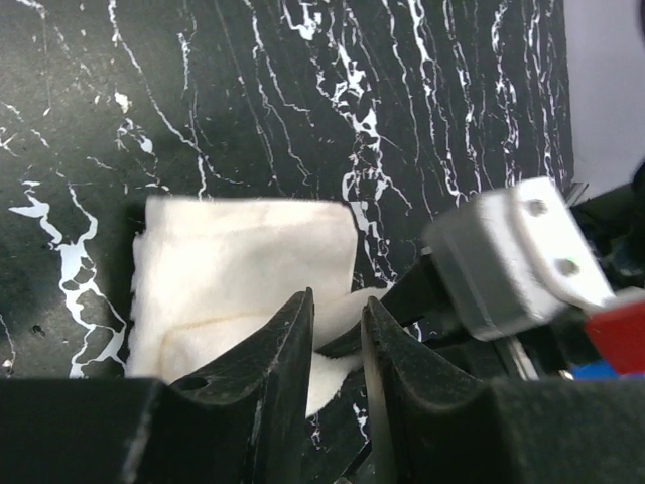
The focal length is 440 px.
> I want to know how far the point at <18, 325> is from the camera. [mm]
185 mm.
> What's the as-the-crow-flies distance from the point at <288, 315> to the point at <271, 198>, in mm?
161 mm.
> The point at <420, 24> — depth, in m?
0.370 m.
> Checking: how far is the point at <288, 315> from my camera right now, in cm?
12.0 cm.
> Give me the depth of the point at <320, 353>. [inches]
9.9 in.
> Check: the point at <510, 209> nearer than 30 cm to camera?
Yes.
